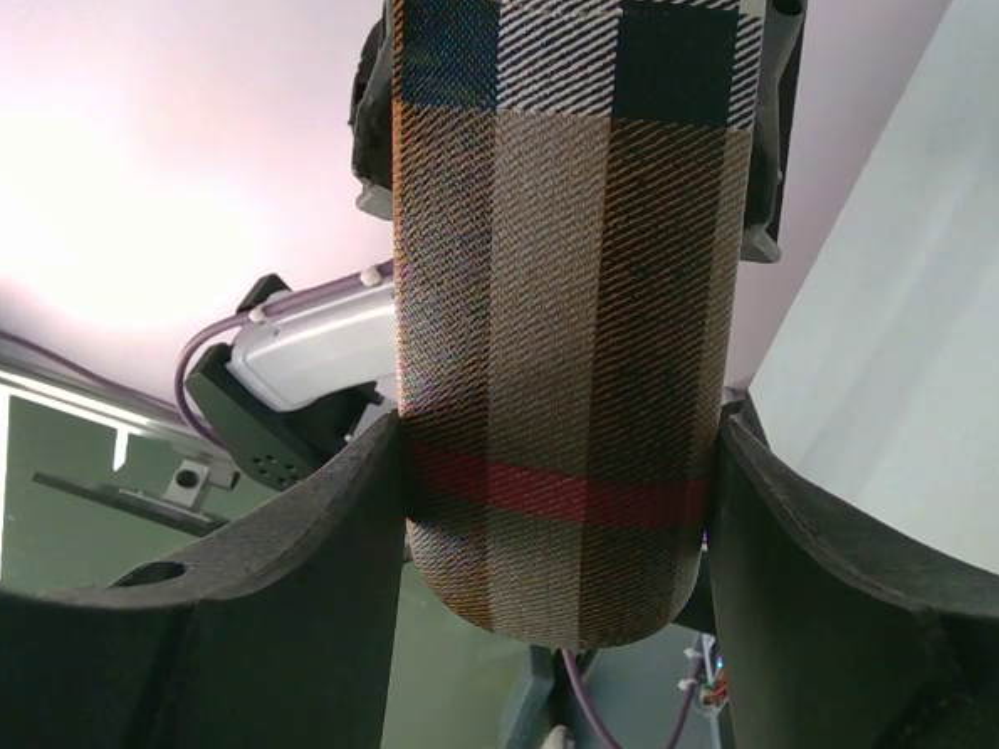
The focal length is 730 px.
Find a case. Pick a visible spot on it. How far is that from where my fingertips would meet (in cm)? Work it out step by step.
Where the fingertips would meet: pixel (560, 428), depth: about 14.9 cm
Case: pixel (573, 279), depth: about 10.9 cm
Ahead = object depth - fingertip depth = 10.9 - 14.9 = -4.0 cm
Right of the fingertips: about 0.2 cm
Down from the fingertips: about -2.7 cm
Straight-line distance = sqrt(ahead^2 + right^2 + down^2) = sqrt((-4.0)^2 + 0.2^2 + (-2.7)^2) = 4.8 cm
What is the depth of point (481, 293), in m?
0.113
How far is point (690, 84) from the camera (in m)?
0.100
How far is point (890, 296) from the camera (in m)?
0.543
